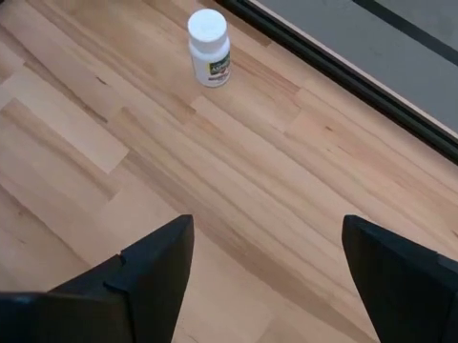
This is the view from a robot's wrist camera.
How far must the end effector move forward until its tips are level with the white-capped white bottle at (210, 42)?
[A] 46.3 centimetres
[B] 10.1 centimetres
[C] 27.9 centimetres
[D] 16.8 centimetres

[C] 27.9 centimetres

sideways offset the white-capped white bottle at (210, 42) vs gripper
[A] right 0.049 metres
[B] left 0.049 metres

[B] left 0.049 metres

